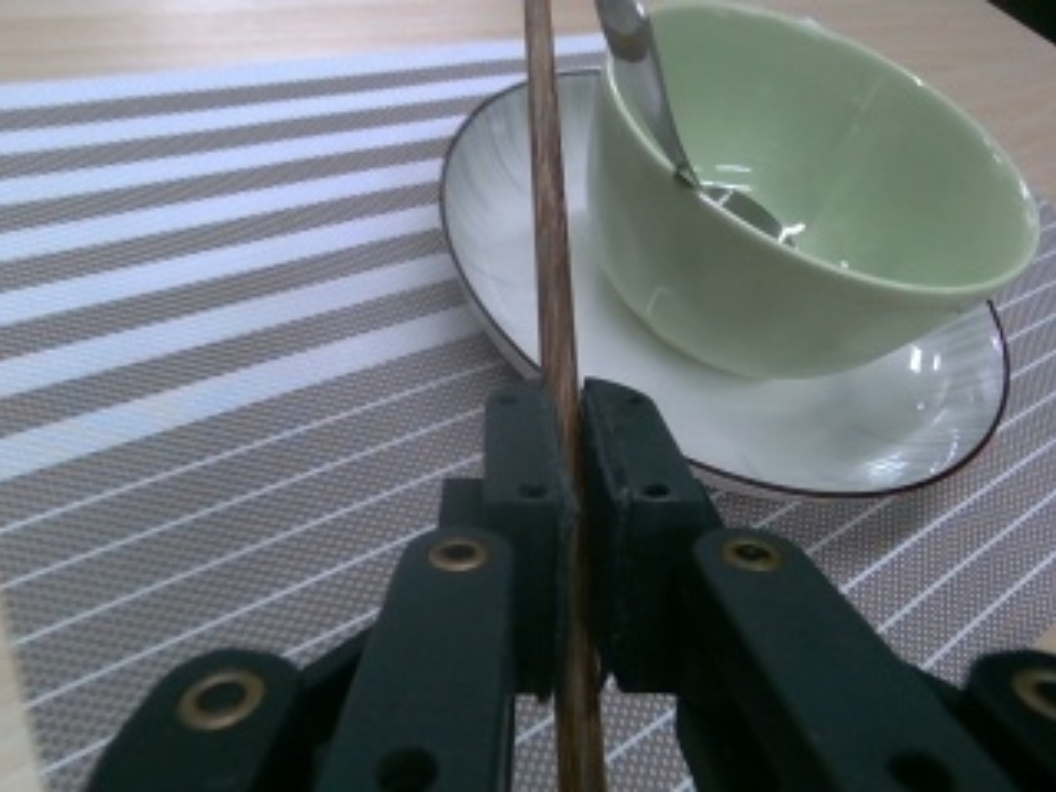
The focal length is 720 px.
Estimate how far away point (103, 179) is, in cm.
21.8
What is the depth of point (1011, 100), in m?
0.42
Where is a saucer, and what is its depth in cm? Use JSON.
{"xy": [862, 433], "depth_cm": 21.2}
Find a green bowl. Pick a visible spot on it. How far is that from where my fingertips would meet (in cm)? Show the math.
Where the fingertips would meet: at (557, 443), depth ≈ 11.4 cm
Green bowl: at (816, 127), depth ≈ 23.7 cm
Ahead = object depth - fingertip depth = 23.7 - 11.4 = 12.3 cm
Right of the fingertips ≈ 9.7 cm
Down from the fingertips ≈ -9.7 cm
Distance = sqrt(ahead^2 + right^2 + down^2) = sqrt(12.3^2 + 9.7^2 + (-9.7)^2) = 18.4 cm
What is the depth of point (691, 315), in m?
0.18
